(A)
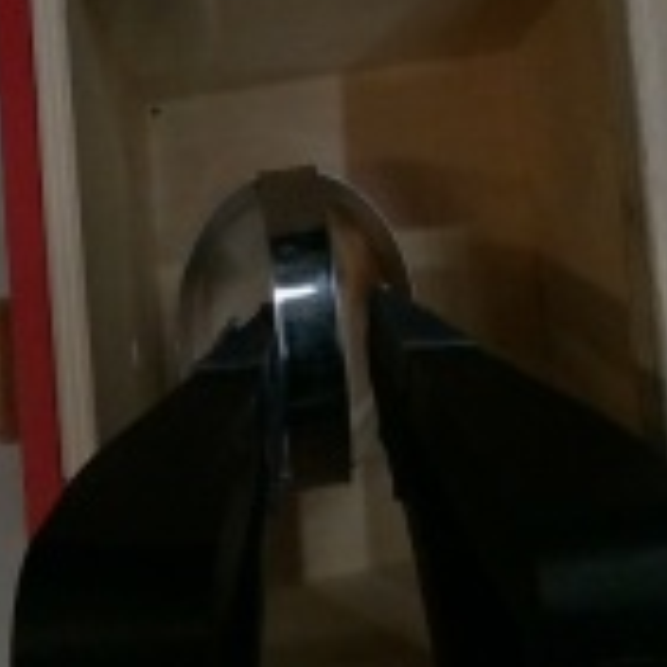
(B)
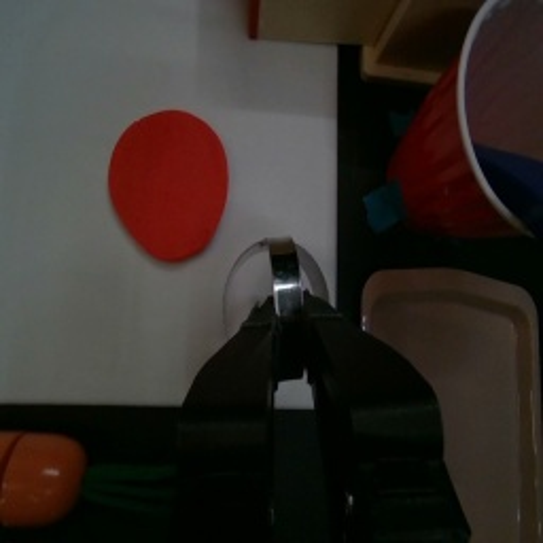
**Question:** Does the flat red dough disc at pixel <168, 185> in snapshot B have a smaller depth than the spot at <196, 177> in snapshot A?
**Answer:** no

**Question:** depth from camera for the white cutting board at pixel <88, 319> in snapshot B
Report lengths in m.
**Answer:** 0.213 metres

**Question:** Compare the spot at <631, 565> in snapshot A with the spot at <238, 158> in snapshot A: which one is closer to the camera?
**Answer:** the spot at <631, 565> in snapshot A

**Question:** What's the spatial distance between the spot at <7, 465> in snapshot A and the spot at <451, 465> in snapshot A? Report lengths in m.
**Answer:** 0.135 metres

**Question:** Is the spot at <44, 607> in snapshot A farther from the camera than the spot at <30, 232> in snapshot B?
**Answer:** no

